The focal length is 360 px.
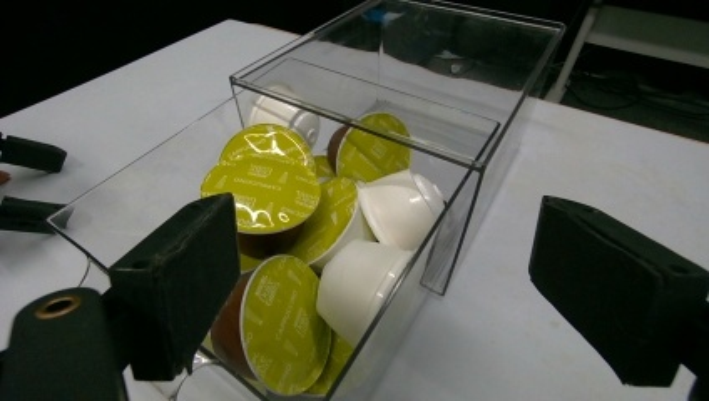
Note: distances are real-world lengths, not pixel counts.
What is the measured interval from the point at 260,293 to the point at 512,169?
265 millimetres

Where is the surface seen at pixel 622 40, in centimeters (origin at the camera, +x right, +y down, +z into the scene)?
(105.2, -62.7, 140.3)

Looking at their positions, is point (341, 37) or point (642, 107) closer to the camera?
point (341, 37)

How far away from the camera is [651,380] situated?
66mm

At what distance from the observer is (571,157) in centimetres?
33.3

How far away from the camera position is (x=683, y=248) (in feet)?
0.860

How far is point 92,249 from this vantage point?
0.167 m

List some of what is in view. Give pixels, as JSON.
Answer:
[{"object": "clear box", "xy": [480, 142]}]

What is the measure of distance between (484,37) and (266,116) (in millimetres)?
192

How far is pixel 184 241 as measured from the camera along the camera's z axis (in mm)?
69

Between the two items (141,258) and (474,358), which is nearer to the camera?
(141,258)

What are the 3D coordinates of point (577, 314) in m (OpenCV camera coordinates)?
(0.049, 0.025, 0.079)

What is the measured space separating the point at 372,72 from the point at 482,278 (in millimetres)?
226

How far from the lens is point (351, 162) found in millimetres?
204

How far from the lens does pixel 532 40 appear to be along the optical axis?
10.81 inches

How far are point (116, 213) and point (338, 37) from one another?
20.2 centimetres

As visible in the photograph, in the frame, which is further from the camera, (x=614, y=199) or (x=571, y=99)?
(x=571, y=99)

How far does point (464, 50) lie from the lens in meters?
0.312
